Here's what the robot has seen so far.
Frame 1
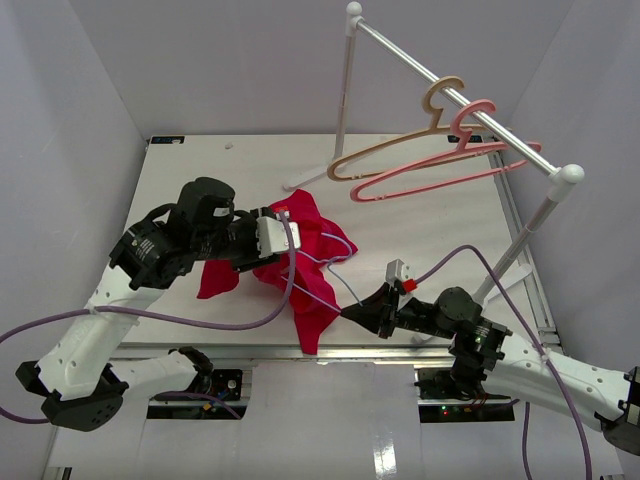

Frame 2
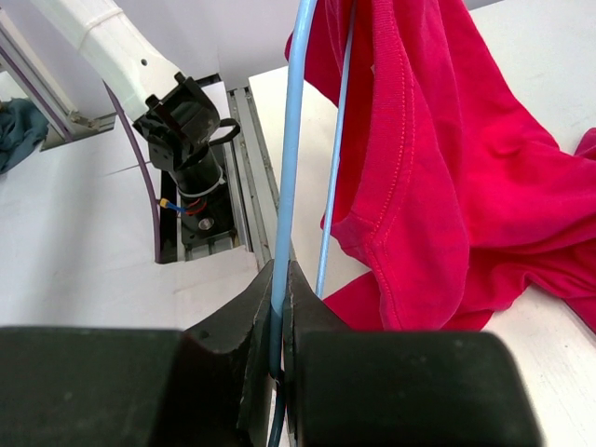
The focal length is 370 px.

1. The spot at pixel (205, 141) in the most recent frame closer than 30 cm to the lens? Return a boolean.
false
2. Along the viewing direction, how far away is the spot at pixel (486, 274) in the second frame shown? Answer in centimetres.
33.4 cm
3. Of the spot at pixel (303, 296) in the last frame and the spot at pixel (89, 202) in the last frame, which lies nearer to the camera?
the spot at pixel (303, 296) in the last frame
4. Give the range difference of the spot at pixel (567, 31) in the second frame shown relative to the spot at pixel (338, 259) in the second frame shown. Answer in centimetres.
19.3 cm
